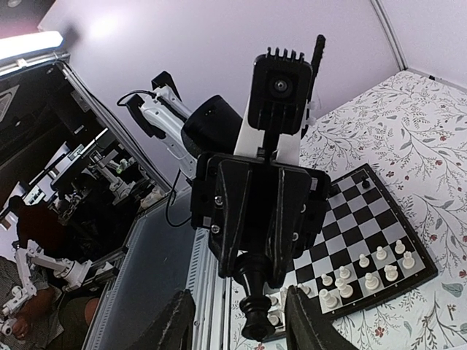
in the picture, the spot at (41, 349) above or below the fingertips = below
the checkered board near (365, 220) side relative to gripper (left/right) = right
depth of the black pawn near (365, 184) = 42.7 centimetres
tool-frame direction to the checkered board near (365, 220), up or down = down
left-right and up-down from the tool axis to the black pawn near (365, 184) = right 24.9 centimetres, down 11.3 centimetres
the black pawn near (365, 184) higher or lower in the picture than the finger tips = higher
